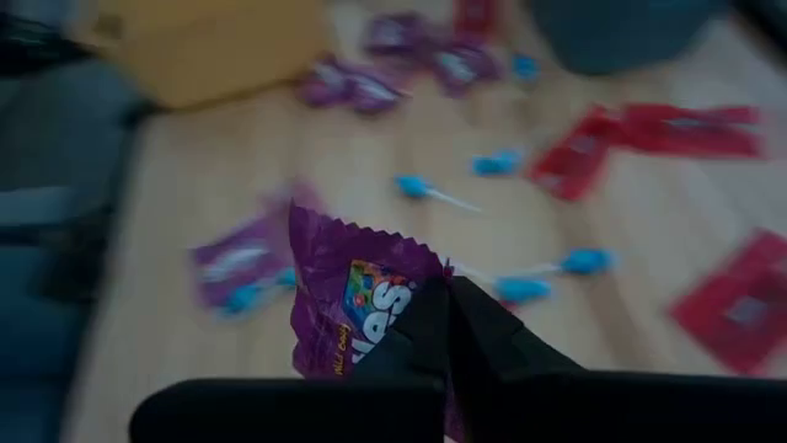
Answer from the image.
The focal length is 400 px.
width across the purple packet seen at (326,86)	0.065 m.
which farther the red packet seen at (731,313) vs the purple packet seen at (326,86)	The purple packet.
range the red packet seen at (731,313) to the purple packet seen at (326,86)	0.444 m.
